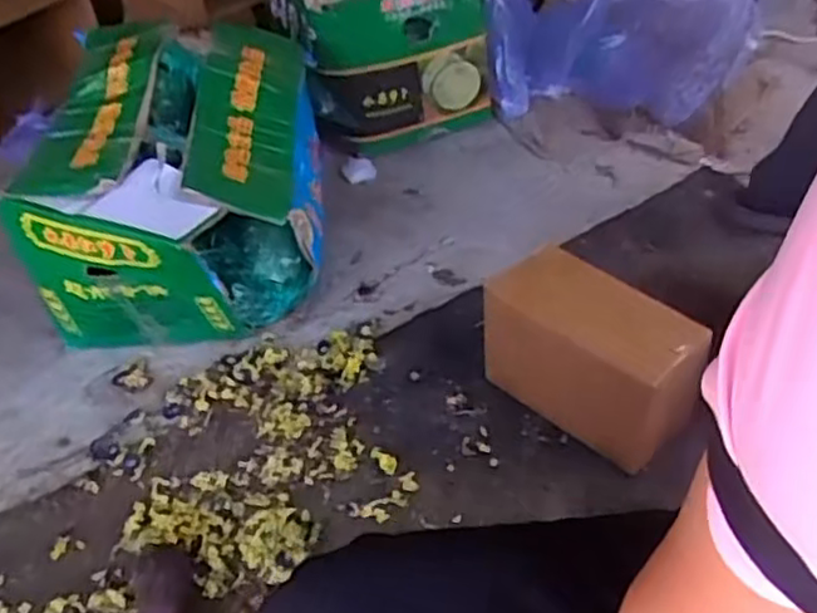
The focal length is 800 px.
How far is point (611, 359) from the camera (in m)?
0.973
